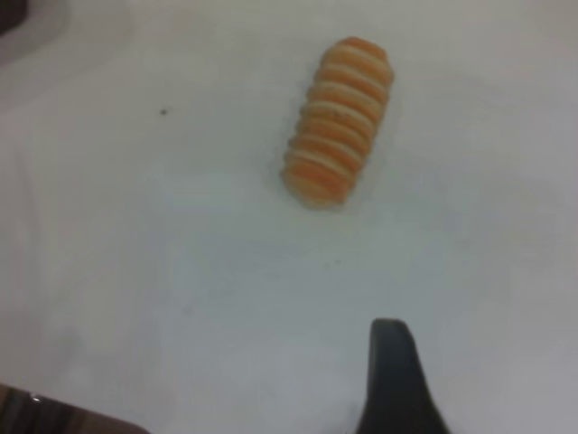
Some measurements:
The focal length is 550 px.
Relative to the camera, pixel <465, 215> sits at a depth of 43.3 centimeters.
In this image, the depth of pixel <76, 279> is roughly 42.0 centimeters.
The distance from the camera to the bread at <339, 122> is 41.8 centimeters.
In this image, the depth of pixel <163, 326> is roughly 40.6 centimeters.
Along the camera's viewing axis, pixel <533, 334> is 40.1 centimeters out.
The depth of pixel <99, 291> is 41.6 centimeters.
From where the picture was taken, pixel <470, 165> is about 44.8 centimeters away.
